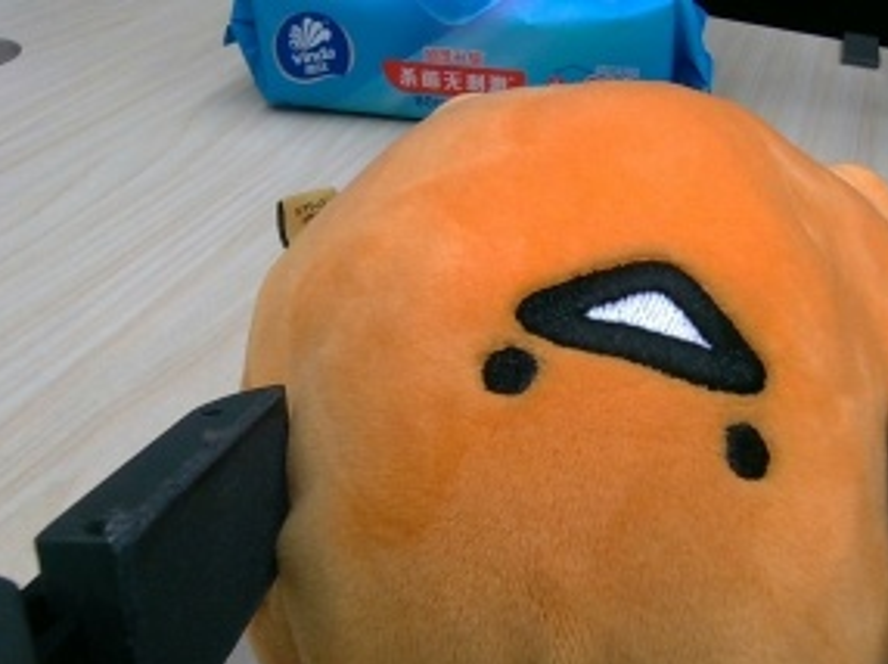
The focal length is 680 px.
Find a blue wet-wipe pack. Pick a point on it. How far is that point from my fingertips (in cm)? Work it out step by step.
Where the fingertips would meet: pixel (585, 417), depth ≈ 11.4 cm
Blue wet-wipe pack: pixel (380, 57), depth ≈ 28.6 cm
Ahead = object depth − fingertip depth = 28.6 − 11.4 = 17.2 cm
Right of the fingertips ≈ -7.2 cm
Down from the fingertips ≈ -14.2 cm
Total distance = √(ahead² + right² + down²) = √(17.2² + (-7.2)² + (-14.2)²) = 23.4 cm
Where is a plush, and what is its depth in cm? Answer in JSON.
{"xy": [594, 333], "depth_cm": 7.6}
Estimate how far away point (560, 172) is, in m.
0.081
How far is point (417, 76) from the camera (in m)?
0.289
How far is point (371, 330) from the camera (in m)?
0.079
